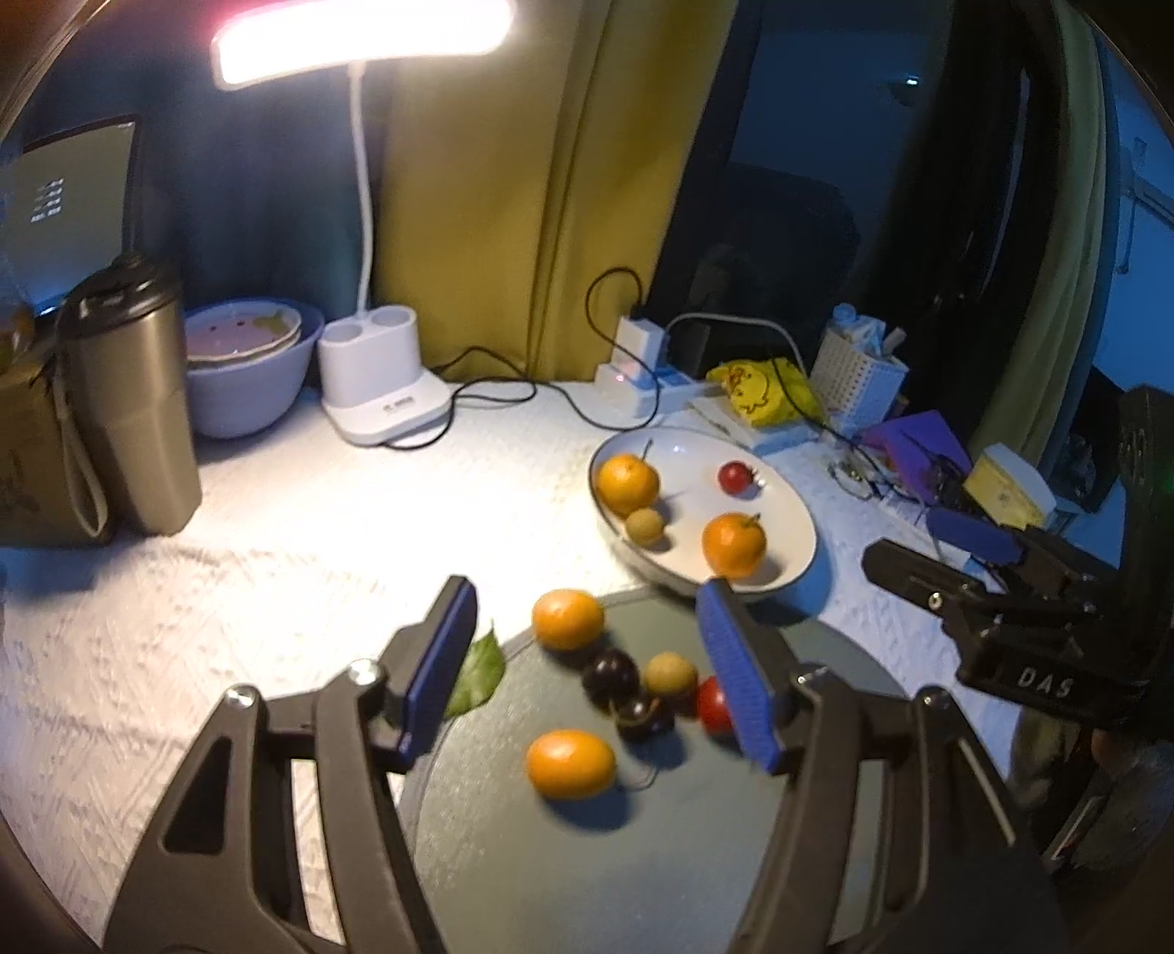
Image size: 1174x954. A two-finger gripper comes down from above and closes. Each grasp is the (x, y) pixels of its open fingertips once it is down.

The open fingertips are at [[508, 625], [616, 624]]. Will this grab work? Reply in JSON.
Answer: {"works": true}

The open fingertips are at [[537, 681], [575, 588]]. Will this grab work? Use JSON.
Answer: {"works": true}

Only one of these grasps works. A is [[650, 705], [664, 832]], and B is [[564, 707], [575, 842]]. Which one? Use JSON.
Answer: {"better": "B", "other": "misses"}

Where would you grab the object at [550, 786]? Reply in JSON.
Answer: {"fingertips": [[561, 826], [572, 724]]}

